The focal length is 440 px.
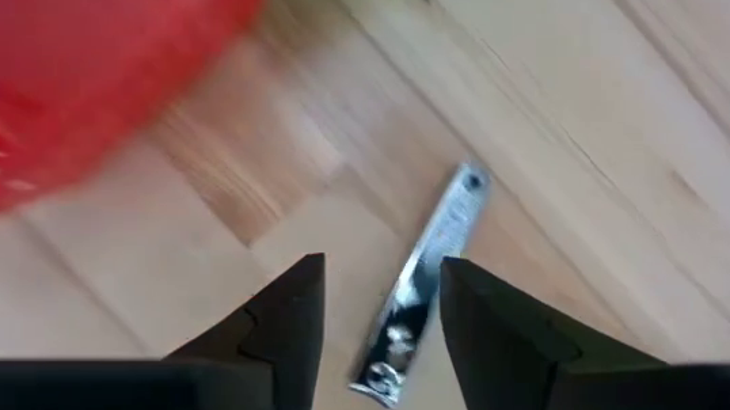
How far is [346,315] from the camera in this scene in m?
0.144

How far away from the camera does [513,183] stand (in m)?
0.154

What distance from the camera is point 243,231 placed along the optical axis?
5.50 inches

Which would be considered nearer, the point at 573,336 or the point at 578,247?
the point at 573,336

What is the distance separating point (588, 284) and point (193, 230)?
13.5cm

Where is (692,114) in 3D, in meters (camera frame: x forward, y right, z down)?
(0.165, 0.120, -0.033)

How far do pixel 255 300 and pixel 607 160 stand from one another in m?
0.138

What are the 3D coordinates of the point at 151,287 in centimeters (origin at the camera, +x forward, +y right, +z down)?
(13.5, -6.7, 2.6)

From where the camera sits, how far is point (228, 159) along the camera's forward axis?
0.139 metres

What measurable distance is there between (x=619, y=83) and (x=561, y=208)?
5.1cm

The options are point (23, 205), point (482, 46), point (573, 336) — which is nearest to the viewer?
point (573, 336)

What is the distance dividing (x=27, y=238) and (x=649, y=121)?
0.699 ft

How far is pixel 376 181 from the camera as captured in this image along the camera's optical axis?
0.147 m

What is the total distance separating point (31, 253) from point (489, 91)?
157mm

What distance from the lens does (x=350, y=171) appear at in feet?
0.477

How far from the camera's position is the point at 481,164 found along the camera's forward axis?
153 mm

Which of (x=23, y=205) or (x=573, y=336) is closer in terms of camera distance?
(x=573, y=336)

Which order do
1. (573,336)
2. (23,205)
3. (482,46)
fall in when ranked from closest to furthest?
(573,336) < (23,205) < (482,46)

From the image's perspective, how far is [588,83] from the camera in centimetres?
15.9

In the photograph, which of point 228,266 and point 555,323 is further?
point 228,266

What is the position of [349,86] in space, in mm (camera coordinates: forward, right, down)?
(146, -5, -40)

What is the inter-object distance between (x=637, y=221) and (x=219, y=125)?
149mm

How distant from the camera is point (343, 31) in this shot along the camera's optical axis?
5.74 inches
